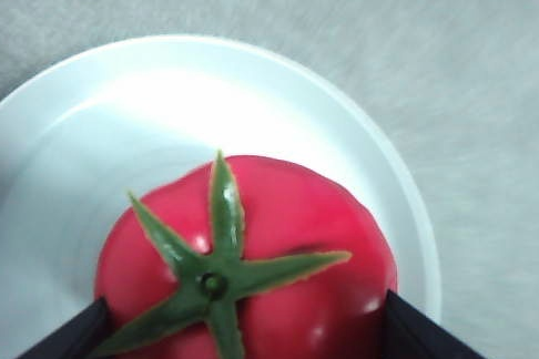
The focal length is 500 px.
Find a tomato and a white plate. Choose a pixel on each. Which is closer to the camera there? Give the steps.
Tomato: at (245, 277), depth ≈ 9.6 cm
White plate: at (126, 114), depth ≈ 21.0 cm
Comparison: 9.6 < 21.0
Answer: tomato
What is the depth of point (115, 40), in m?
0.227
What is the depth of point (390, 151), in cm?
21.2
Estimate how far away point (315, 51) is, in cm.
23.9
